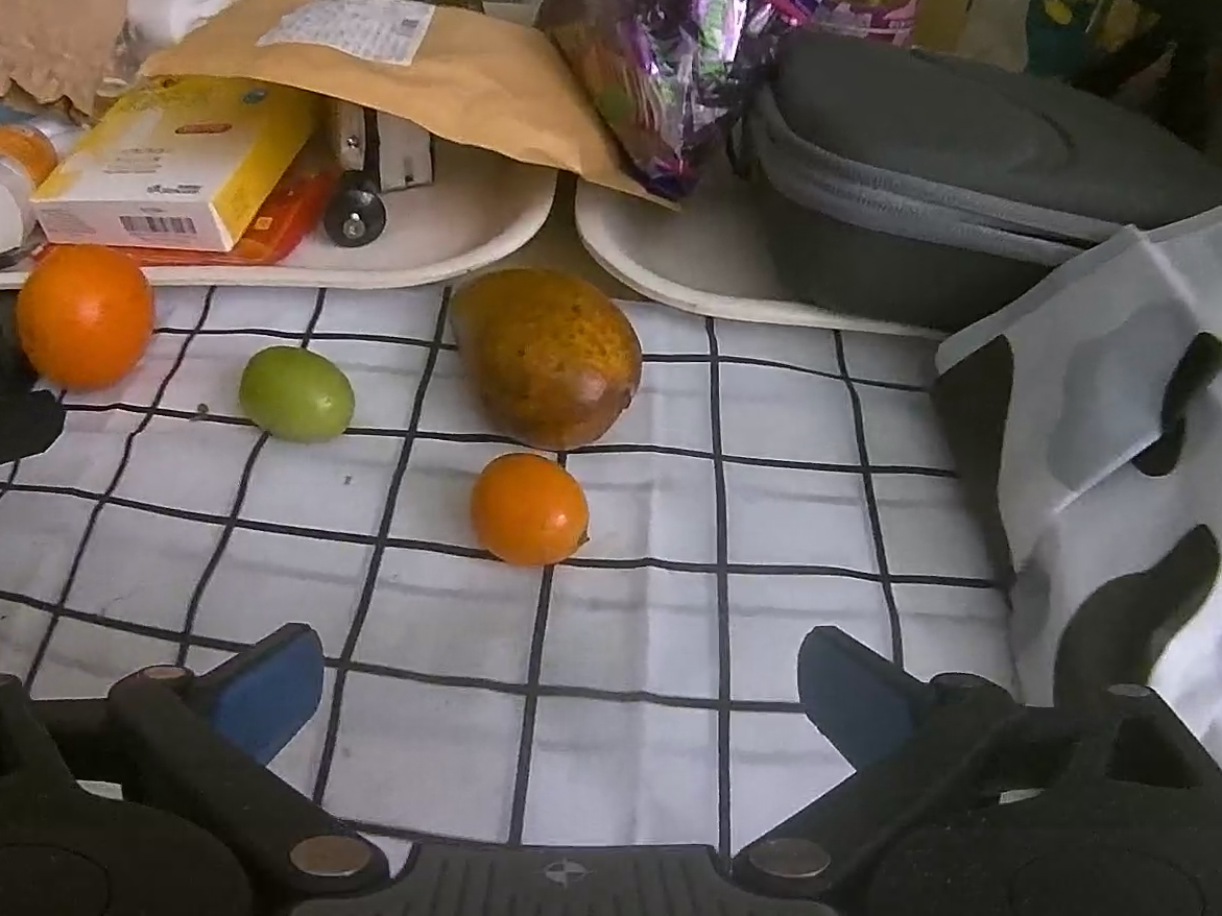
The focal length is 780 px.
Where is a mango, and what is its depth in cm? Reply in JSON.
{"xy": [552, 361], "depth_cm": 21.5}
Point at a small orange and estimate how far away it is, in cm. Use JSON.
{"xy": [529, 511], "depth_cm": 19.6}
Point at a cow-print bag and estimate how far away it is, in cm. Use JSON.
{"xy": [1178, 431], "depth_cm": 15.7}
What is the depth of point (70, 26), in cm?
28.3
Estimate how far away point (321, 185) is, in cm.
31.4
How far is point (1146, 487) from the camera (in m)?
0.16
